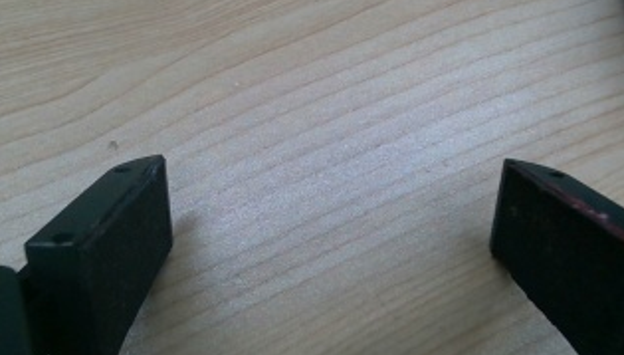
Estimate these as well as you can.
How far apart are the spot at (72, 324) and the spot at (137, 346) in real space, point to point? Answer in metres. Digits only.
0.038
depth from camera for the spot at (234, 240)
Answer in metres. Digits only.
0.107
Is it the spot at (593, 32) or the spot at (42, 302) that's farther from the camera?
spot at (593, 32)
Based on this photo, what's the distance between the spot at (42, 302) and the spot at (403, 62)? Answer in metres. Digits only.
0.112
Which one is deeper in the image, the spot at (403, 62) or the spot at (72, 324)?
spot at (403, 62)
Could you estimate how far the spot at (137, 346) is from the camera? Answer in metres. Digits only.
0.096
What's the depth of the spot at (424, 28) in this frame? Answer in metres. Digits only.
0.138
